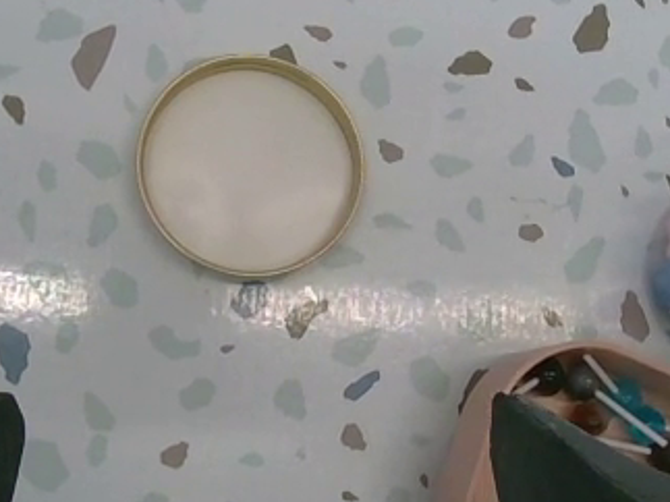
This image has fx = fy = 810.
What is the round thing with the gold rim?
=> It looks like a shallow round lid or tray with a pale cream inside.
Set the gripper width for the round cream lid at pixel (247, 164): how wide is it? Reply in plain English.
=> The span of the round cream lid at pixel (247, 164) from edge to edge is 9 centimeters.
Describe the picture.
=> A round, gold-rimmed cream lid or tray lies on a speckled terrazzo-style surface, with a pink container of small dark and teal items on white sticks at the lower right, a partly visible blue object at the right edge, and dark gripper fingers at the bottom.
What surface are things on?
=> They are on a shiny, pale terrazzo-patterned surface with green, brown and blue flecks.
